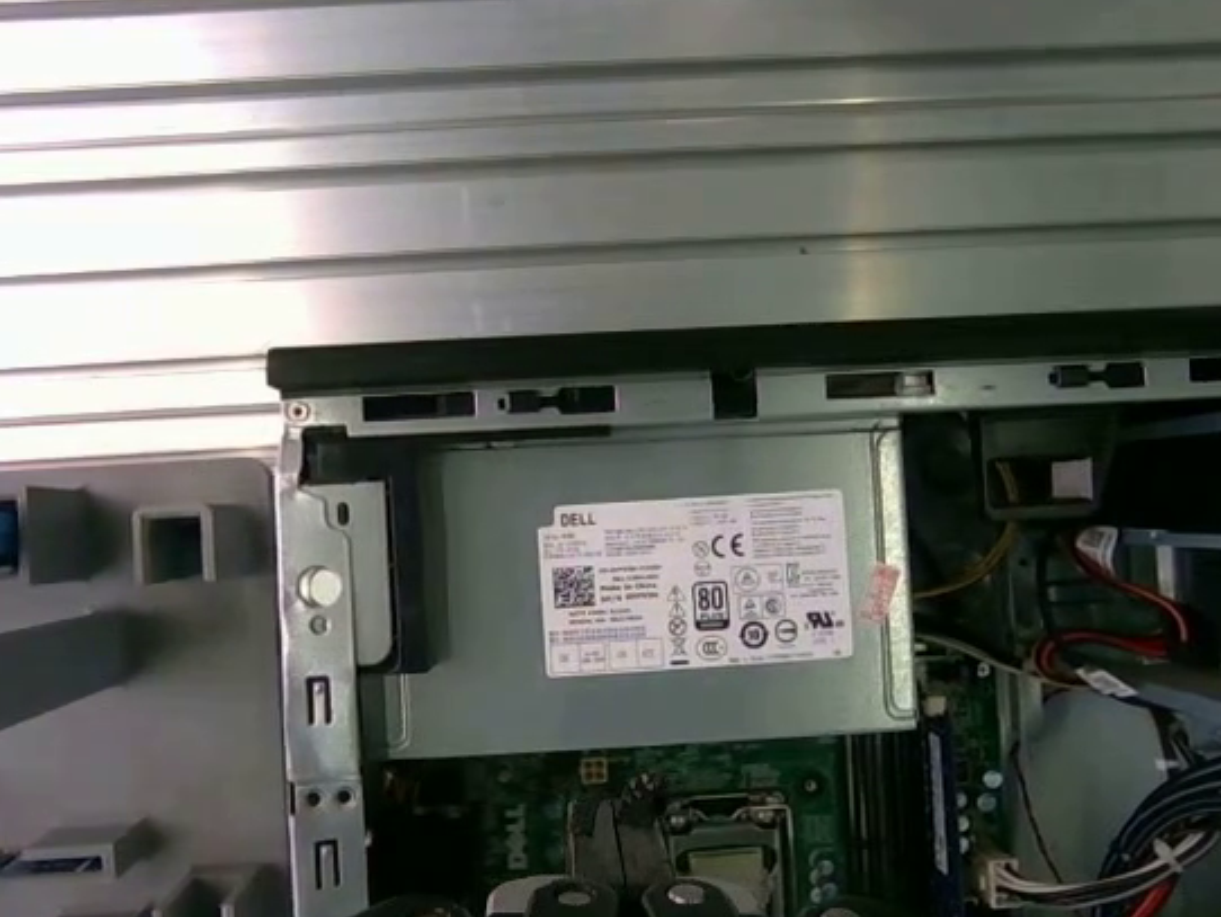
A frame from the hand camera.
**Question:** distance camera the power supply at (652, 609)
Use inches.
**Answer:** Its depth is about 9 inches.

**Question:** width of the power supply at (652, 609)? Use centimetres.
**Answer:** My estimate is 8 centimetres.

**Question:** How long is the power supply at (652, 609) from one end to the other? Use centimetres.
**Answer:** I'd put the power supply at (652, 609) at 11 centimetres.

